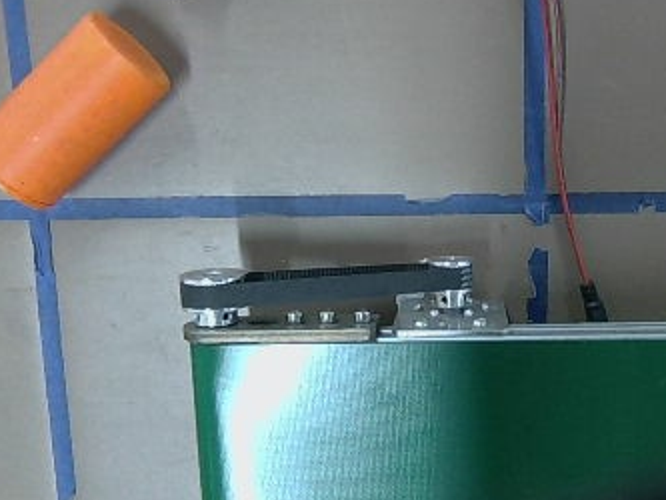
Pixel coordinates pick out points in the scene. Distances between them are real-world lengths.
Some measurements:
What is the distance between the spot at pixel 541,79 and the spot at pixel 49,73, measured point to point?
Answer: Straight line: 21.8 centimetres.
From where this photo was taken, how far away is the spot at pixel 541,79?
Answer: The camera is 42.7 centimetres from the spot at pixel 541,79.
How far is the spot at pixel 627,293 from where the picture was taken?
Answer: Around 43.8 centimetres.
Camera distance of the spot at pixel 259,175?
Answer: I'd estimate 45.3 centimetres.
